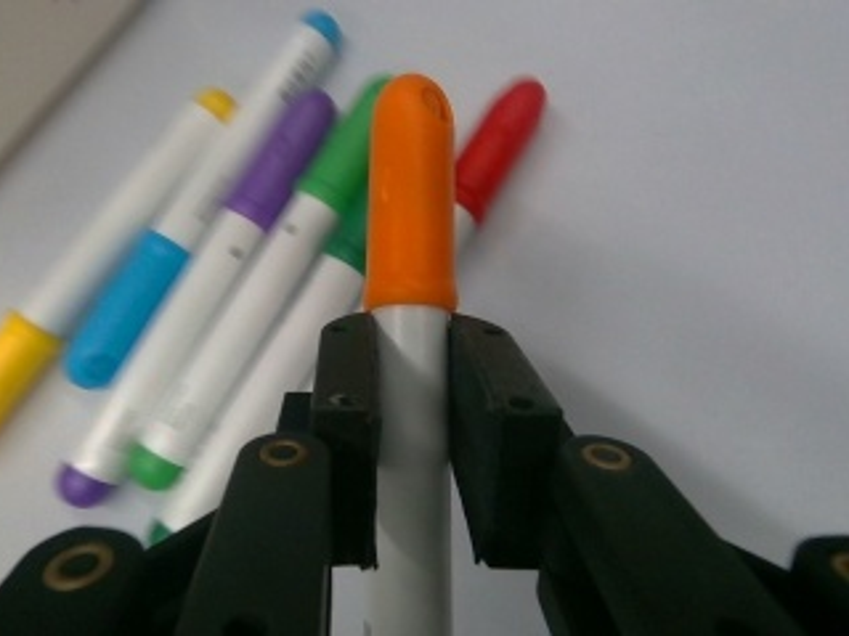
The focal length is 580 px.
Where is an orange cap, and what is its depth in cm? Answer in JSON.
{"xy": [407, 200], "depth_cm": 10.5}
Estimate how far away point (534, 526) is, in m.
0.075
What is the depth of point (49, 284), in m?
0.166
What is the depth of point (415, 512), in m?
0.088
